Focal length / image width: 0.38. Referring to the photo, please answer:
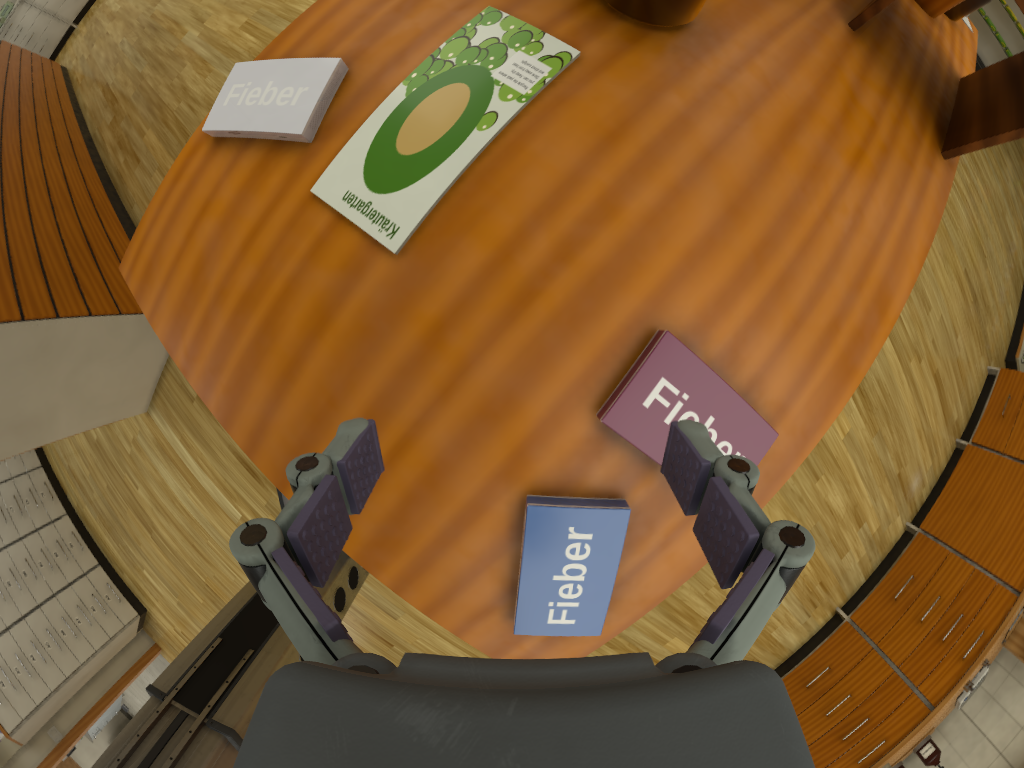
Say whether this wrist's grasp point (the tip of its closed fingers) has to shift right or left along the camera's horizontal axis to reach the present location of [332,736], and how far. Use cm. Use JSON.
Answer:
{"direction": "left", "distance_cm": 2.6}

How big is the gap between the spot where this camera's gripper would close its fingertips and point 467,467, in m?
0.13

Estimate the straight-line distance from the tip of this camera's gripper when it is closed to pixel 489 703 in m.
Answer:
0.10

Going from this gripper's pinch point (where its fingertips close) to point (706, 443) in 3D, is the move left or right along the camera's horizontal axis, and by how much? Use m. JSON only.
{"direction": "right", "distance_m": 0.060}

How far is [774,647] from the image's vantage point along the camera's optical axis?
1.32 metres

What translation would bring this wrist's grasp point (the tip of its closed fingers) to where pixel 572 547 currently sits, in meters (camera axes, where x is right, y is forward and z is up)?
(0.037, 0.108, -0.088)

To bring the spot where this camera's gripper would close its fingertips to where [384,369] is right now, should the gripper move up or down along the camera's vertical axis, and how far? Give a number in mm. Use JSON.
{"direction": "up", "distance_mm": 32}

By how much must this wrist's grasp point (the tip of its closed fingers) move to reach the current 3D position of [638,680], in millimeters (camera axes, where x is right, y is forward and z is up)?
(13, -98, -18)

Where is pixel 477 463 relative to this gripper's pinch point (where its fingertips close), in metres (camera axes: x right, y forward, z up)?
(-0.027, 0.117, -0.031)

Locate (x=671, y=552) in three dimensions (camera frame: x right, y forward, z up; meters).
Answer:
(0.124, 0.265, -0.131)

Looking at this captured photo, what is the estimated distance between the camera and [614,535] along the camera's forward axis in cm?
24.4

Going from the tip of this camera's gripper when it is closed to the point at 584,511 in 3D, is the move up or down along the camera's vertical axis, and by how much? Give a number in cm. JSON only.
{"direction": "down", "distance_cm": 6.1}

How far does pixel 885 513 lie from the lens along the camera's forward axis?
3.935ft

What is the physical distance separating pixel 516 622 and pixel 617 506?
0.397ft

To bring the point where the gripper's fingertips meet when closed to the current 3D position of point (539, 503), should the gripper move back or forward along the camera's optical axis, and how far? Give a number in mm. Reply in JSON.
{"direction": "forward", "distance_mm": 107}

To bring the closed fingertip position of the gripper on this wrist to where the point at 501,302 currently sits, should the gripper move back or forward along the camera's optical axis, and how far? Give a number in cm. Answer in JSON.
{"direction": "forward", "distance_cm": 10.1}

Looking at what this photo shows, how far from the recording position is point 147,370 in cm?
106.0

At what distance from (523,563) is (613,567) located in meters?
0.06

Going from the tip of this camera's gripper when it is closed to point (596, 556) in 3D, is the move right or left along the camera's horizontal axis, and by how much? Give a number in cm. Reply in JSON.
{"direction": "right", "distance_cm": 5.5}

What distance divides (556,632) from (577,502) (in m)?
0.12
